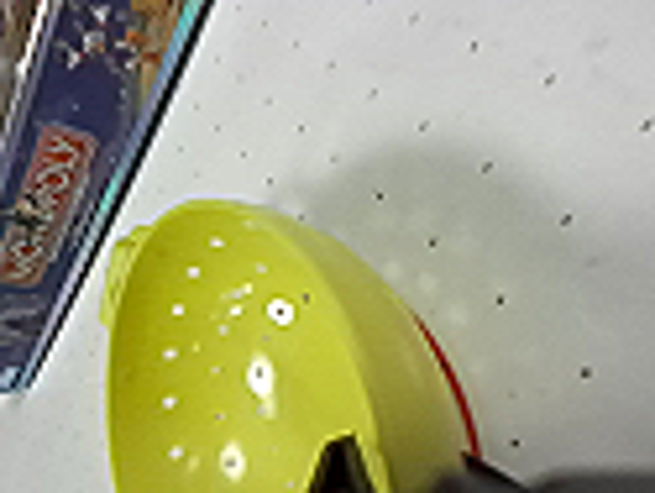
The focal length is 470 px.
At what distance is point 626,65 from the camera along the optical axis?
10.9 cm

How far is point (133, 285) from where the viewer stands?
16.9 cm

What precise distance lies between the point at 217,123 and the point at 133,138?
0.068 meters

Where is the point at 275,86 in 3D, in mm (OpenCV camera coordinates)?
(-22, -67, 197)

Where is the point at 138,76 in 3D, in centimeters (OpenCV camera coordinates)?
(-9.7, -8.8, 24.2)

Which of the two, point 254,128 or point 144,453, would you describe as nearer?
point 144,453

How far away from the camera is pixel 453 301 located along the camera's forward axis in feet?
0.443

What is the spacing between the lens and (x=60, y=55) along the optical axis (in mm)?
222

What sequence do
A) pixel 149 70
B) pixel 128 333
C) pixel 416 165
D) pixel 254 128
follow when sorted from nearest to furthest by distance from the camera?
pixel 416 165 → pixel 128 333 → pixel 254 128 → pixel 149 70

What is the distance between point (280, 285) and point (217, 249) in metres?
0.025

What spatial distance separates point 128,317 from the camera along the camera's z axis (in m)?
0.170

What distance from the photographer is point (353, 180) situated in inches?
6.46

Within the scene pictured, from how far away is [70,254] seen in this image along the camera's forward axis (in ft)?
0.996

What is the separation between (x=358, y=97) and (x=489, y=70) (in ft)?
0.156

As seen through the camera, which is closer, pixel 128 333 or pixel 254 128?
pixel 128 333

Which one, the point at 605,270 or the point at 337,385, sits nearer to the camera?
the point at 605,270

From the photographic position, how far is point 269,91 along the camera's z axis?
0.199m

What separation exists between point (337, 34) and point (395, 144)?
0.053m

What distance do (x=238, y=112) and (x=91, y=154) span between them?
0.103 m

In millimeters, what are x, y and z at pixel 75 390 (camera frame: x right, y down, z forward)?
(-174, 100, 325)

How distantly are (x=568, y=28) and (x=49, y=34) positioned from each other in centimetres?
21.5

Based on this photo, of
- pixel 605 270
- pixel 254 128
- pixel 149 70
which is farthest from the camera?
pixel 149 70

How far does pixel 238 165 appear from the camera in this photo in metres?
0.212
